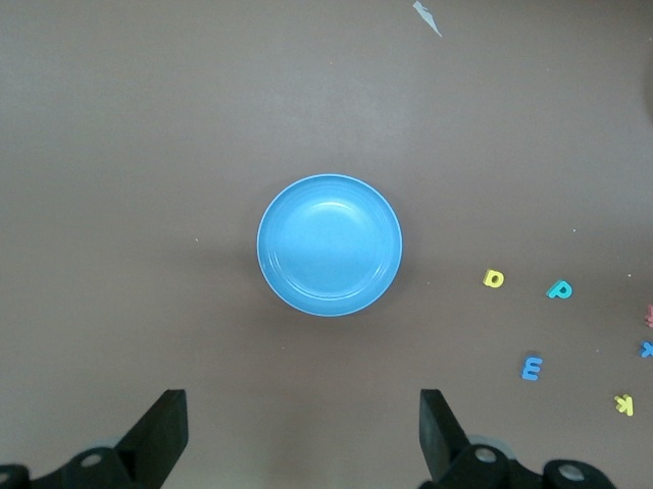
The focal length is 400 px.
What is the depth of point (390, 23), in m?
0.510
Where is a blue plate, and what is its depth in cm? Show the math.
Location: (330, 231)
Edges: (257, 245), (401, 245)
Size in the image = 401 - 257 = 144 px
Actual size ~ 19.6 cm
Distance = focal length * actual size / size in the image = 400 * 19.6 / 144 = 54.4 cm
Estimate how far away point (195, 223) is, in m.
0.555
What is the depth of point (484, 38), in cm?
51.4
